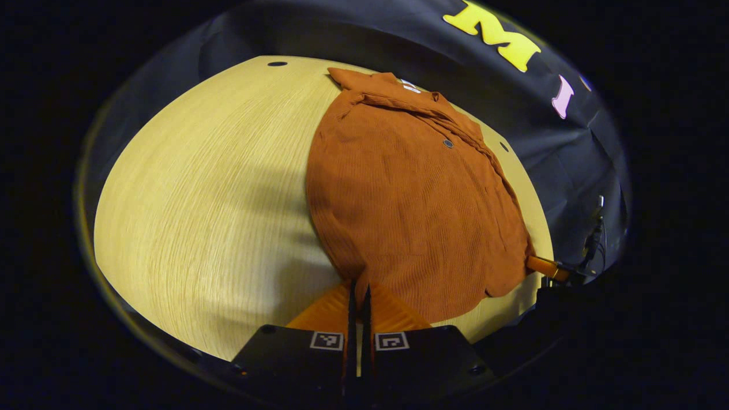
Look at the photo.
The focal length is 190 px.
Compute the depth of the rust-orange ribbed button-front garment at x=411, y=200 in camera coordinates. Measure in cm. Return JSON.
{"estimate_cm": 20}

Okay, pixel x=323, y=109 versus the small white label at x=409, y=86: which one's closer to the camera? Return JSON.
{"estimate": "pixel x=323, y=109"}

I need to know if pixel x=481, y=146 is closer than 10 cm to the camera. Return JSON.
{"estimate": false}

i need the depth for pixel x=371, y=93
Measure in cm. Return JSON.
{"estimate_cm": 28}

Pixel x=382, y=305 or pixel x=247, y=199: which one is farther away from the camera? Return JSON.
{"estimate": "pixel x=247, y=199"}

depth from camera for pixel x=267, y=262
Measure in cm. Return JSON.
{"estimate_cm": 12}

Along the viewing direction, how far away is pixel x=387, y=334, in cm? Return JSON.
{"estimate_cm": 6}

